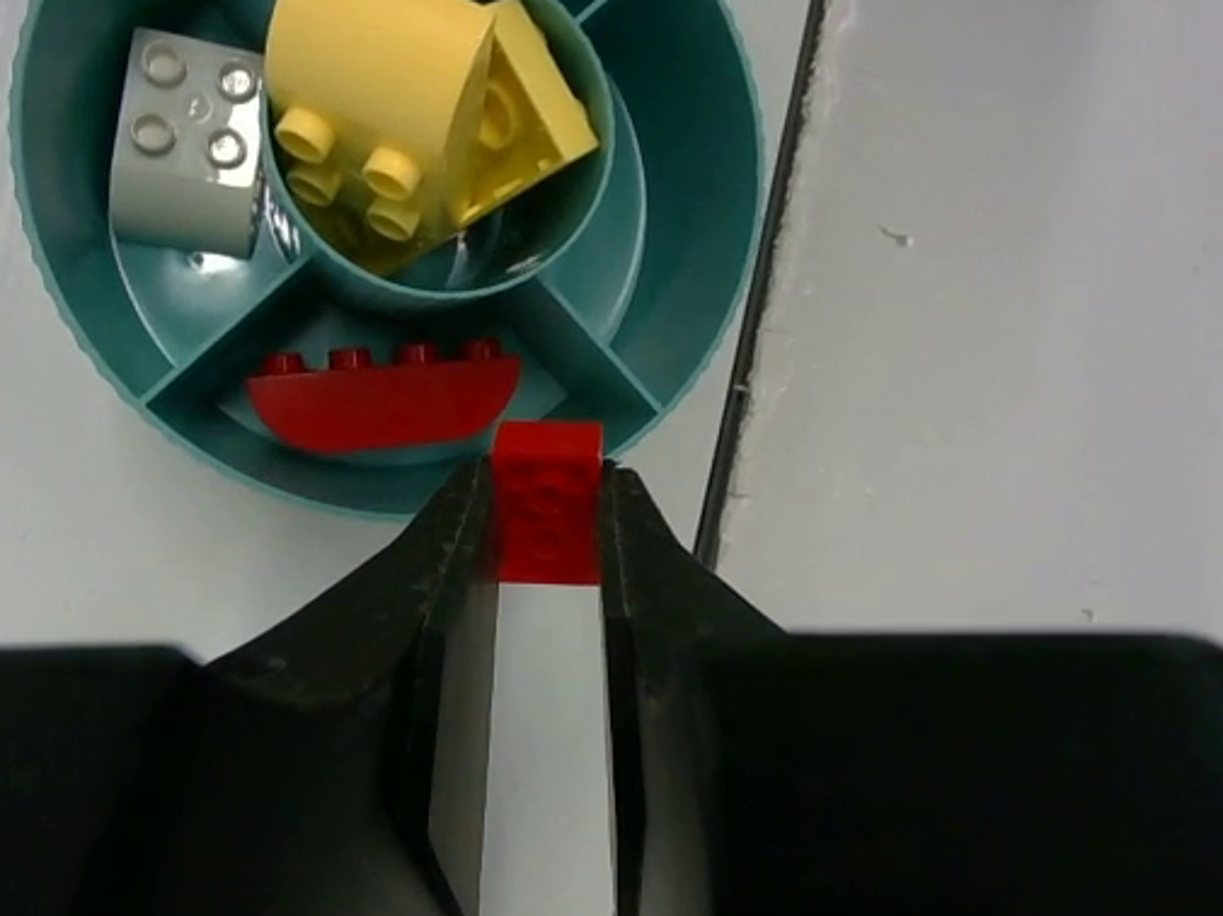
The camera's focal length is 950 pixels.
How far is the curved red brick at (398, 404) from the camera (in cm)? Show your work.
Physical span: about 6.0 cm
Opposite edges: (247, 414), (512, 398)
Span in the image = sqrt((512 - 247)^2 + (414 - 398)^2) = 265 px
Distance = focal length * physical span / span in the image = 950 * 6.0 / 265 = 21.5 cm
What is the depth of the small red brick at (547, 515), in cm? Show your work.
Physical span: about 2.5 cm
Opposite edges: (547, 422), (547, 582)
Span in the image = 582 - 422 = 160 px
Distance = focal length * physical span / span in the image = 950 * 2.5 / 160 = 14.8 cm
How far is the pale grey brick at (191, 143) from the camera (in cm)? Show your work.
Physical span: about 4.9 cm
Opposite edges: (177, 251), (206, 42)
Span in the image = sqrt((206 - 177)^2 + (251 - 42)^2) = 211 px
Distance = focal length * physical span / span in the image = 950 * 4.9 / 211 = 22.1 cm
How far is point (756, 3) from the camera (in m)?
0.31
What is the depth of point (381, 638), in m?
0.08
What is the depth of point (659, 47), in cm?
22.9
